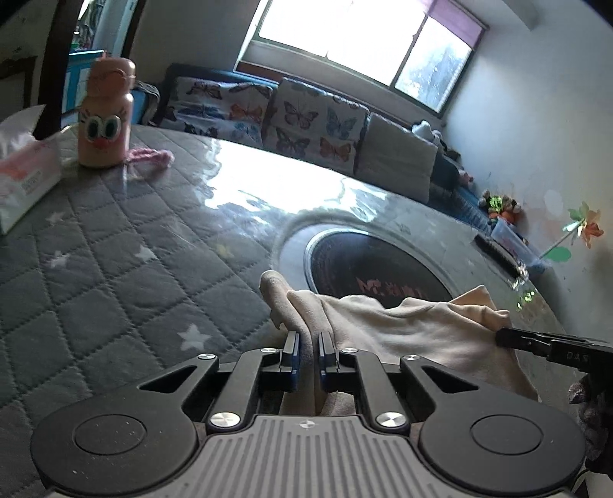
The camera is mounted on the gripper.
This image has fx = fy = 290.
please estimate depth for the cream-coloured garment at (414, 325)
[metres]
0.231m

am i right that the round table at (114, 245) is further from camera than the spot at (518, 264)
nope

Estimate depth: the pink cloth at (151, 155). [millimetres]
330mm

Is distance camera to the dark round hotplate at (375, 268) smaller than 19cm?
nope

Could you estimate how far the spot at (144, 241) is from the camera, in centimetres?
24.1cm

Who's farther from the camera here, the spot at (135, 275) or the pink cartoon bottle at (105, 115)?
the pink cartoon bottle at (105, 115)

